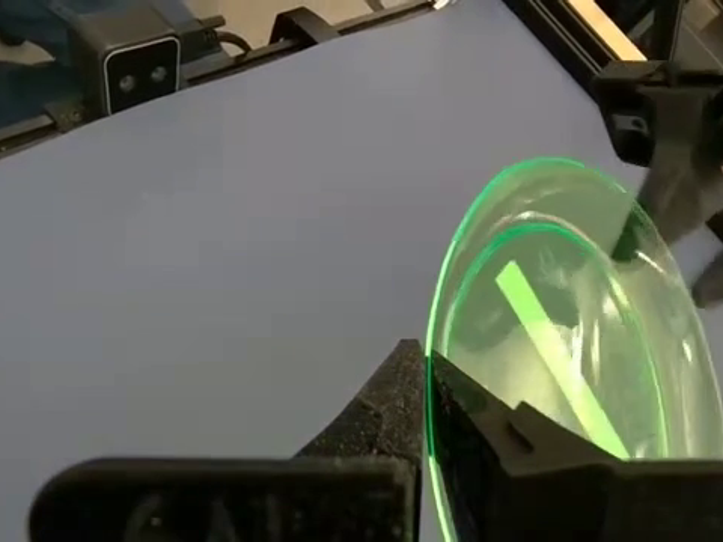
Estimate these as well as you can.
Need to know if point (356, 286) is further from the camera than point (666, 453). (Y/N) Y
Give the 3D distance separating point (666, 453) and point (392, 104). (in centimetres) 28.4 cm
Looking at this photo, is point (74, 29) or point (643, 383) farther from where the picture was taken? Point (74, 29)
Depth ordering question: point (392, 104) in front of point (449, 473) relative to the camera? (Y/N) N
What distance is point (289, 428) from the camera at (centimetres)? 23.4 cm
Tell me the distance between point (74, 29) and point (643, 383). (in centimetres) 29.1 cm
